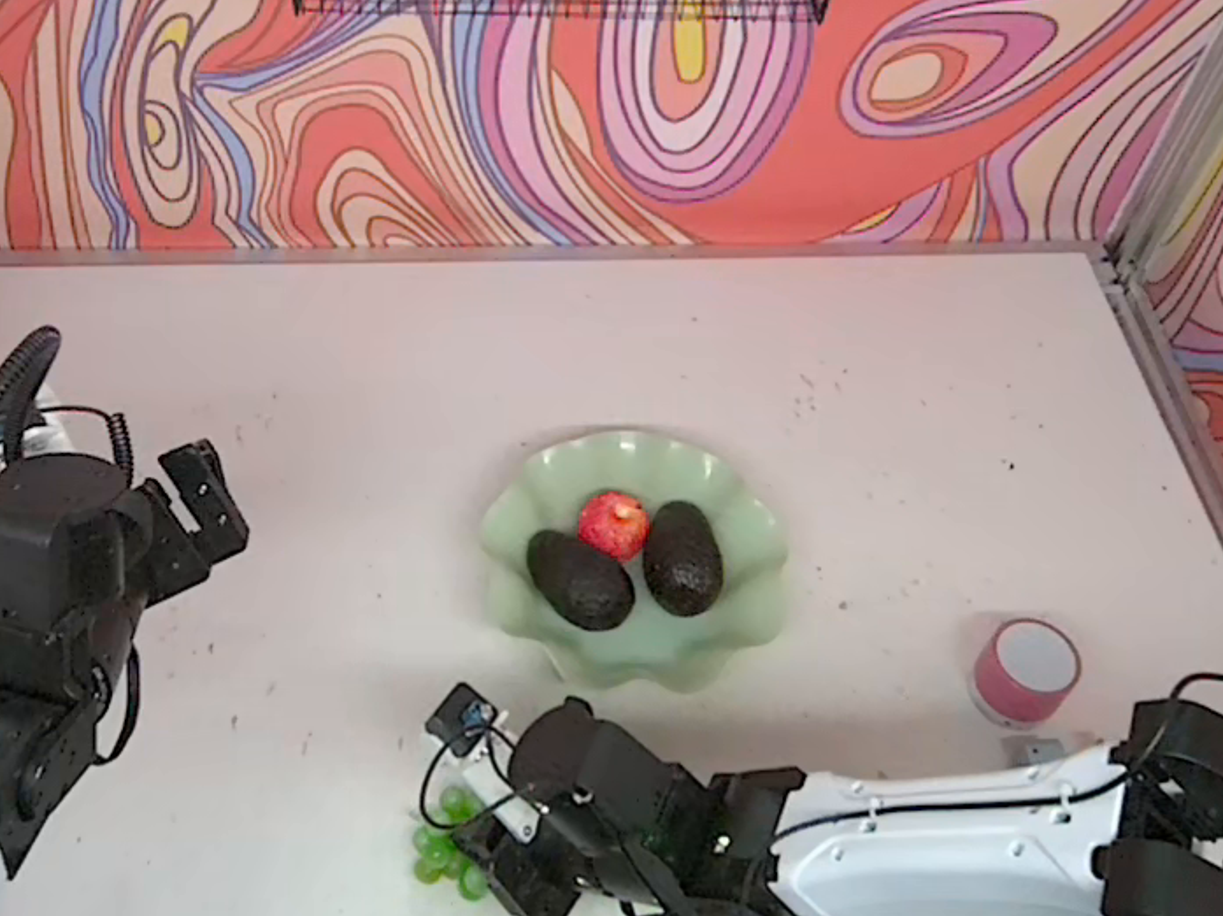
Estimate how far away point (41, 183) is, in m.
1.207
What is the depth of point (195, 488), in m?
0.699
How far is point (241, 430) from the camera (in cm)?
110.4
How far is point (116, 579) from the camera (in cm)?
60.6
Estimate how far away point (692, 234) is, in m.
1.274
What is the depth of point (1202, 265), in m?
1.182
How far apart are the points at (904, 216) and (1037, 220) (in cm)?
13.8
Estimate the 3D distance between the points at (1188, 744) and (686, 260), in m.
0.826
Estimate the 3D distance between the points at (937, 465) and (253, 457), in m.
0.584
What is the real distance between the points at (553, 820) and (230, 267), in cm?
74.9
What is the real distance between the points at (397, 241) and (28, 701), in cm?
77.9
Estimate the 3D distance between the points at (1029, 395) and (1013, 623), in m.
0.286
